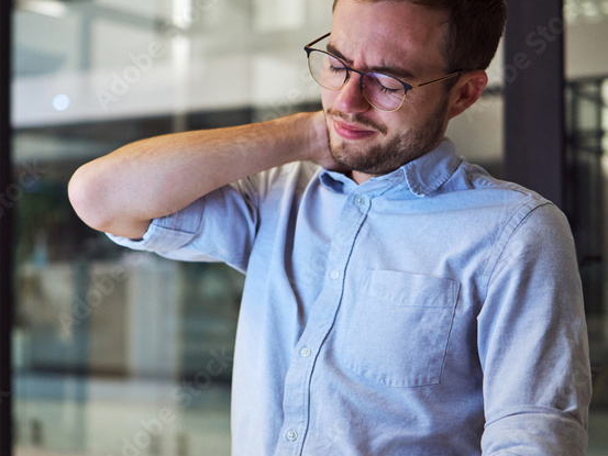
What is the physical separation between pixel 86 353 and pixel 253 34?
1176 mm

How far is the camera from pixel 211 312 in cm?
274

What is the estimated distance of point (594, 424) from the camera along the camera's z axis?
6.85ft

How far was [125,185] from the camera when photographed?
1.50 m

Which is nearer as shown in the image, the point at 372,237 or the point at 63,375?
the point at 372,237

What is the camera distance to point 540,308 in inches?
49.5

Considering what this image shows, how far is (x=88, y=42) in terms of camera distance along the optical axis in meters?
2.90

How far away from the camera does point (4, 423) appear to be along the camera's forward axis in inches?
106

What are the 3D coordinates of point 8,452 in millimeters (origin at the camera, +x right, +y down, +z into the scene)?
(-915, 695, 2678)

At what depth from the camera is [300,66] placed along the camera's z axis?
254 centimetres

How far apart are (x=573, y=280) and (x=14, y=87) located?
2173 millimetres

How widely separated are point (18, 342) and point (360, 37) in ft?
6.42

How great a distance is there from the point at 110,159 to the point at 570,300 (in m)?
0.78

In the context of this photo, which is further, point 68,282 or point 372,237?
point 68,282

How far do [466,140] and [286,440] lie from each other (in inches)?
40.0

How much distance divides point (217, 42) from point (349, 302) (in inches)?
59.4

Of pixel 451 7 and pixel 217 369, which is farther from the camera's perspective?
pixel 217 369

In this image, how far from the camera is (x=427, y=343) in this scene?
1.33m

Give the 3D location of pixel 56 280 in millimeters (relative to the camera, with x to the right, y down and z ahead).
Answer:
(-814, 173, 2883)

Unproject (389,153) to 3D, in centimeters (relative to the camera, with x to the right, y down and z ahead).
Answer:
(14, -12, 145)

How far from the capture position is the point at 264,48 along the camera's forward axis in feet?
8.65
